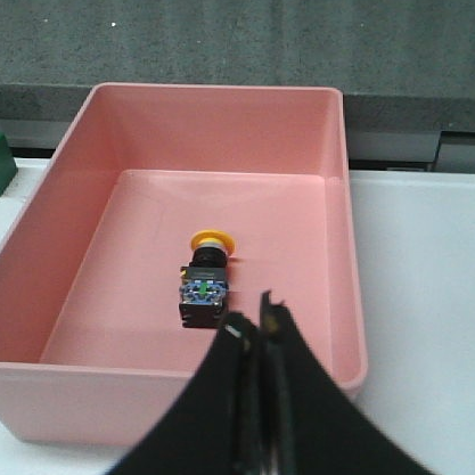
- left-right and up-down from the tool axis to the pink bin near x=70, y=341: left by 5.6 inches; down by 7.3 inches
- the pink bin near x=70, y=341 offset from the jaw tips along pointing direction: 10.7 inches
